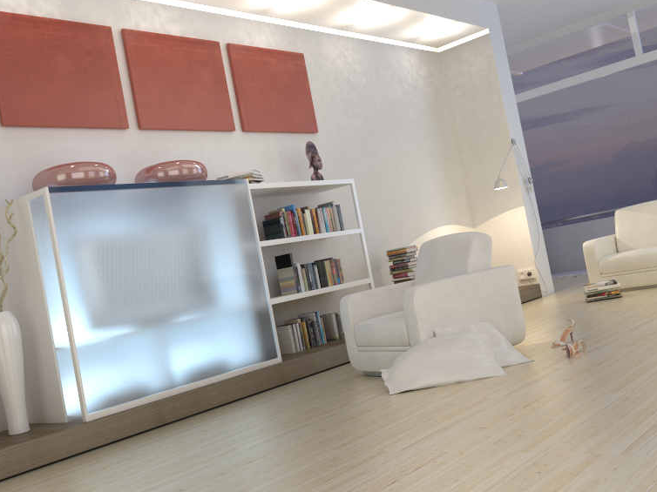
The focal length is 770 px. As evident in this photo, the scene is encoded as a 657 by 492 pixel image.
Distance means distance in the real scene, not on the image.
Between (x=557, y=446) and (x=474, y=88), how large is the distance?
282 inches

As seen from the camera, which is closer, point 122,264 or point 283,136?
point 122,264

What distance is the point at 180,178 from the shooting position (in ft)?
17.8

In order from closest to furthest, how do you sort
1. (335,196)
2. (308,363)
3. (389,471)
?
(389,471) → (308,363) → (335,196)

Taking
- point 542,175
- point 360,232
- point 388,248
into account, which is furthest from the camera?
point 542,175

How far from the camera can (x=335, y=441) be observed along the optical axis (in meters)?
3.52

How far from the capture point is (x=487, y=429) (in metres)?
3.21

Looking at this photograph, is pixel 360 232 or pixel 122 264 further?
pixel 360 232

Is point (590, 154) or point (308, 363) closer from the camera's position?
point (308, 363)

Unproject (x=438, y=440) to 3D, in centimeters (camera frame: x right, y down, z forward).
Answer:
(45, 80, 318)

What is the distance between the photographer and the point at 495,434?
311 cm

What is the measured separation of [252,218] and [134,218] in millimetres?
1049

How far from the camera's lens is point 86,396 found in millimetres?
4487

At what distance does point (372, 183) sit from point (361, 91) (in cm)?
100

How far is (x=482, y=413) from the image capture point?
354 cm

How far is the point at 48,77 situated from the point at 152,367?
219cm

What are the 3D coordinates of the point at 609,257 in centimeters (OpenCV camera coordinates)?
(289, 12, 800)

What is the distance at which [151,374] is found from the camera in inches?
191

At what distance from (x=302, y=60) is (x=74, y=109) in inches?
107

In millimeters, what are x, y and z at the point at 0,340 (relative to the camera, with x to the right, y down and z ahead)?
(-1905, 546, 4450)

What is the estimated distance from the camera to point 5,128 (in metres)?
5.10

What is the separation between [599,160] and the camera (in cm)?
1551

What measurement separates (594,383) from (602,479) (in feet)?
4.79
